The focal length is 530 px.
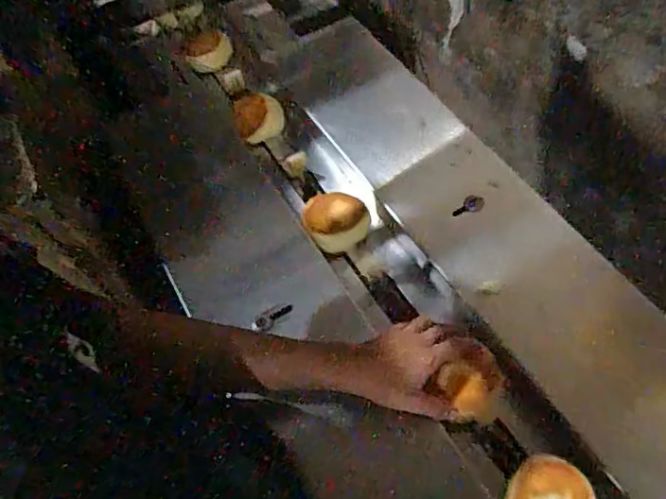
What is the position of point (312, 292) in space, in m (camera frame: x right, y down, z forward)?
(-0.024, 0.050, 0.624)

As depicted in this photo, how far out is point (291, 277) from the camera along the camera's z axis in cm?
63.6

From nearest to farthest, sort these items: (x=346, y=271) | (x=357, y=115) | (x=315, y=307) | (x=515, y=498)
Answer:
1. (x=515, y=498)
2. (x=315, y=307)
3. (x=346, y=271)
4. (x=357, y=115)

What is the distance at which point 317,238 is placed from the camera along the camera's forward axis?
67.6 cm

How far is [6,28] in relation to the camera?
0.580m

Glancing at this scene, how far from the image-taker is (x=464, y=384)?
21.04 inches

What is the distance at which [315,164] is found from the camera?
2.545ft

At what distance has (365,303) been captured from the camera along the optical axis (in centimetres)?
63.8

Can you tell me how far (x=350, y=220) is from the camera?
67.5 centimetres

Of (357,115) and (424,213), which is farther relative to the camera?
(357,115)

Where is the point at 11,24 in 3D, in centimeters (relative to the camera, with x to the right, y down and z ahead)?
(-34.0, -23.9, 58.0)

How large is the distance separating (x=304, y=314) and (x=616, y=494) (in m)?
0.350

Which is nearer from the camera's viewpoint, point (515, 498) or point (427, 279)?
point (515, 498)

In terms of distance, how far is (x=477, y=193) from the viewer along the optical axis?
0.661m

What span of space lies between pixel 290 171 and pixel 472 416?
0.409m

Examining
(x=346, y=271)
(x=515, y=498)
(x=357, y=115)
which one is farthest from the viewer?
(x=357, y=115)

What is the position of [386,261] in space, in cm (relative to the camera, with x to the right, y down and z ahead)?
(6.8, 1.5, 67.5)

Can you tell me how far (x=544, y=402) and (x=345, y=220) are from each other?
12.23 inches

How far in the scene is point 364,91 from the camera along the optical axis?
807 mm

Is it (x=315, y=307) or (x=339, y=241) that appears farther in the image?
(x=339, y=241)

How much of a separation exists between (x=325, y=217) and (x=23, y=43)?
38.6 cm

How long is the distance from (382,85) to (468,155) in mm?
198

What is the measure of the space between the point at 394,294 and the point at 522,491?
0.858ft
